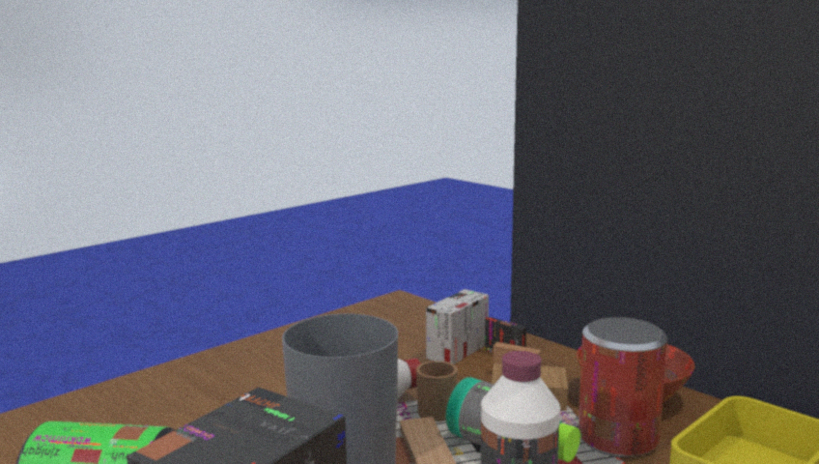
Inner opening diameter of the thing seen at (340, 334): 96 millimeters
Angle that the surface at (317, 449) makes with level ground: 90°
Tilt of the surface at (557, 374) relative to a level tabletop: 0°
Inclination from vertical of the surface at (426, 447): 90°
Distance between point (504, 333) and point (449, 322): 74 millimeters
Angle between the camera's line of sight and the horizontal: 15°
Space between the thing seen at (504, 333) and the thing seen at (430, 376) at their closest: 138 millimeters
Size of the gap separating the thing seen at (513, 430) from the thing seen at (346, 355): 79 millimeters
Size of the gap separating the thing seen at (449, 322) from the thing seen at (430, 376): 94 millimeters
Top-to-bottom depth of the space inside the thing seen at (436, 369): 42 millimeters
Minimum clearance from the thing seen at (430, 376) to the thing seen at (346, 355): 29 millimeters
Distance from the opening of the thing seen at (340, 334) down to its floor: 125 millimeters
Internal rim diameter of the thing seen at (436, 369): 35 millimeters
